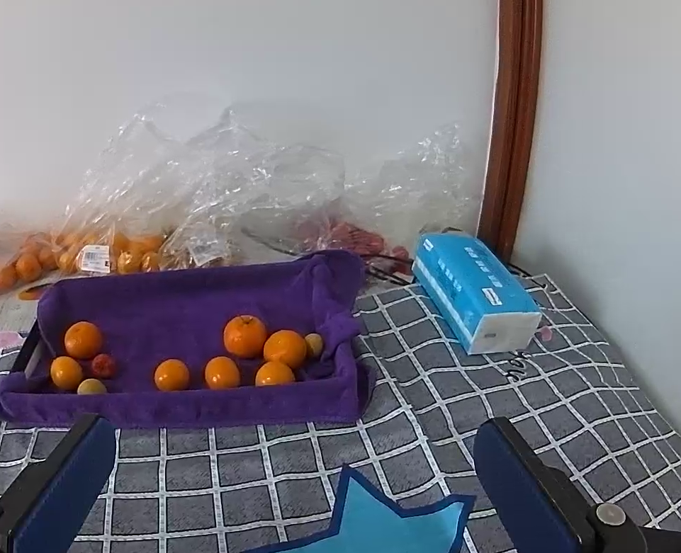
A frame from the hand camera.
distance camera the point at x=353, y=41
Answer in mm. About 571 mm
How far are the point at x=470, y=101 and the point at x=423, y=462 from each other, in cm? About 56.7 cm
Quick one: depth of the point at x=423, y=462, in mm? About 314 mm
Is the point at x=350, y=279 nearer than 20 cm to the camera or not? No
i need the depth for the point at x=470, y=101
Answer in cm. About 65.4 cm
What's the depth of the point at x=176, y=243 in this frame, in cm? About 52.5 cm
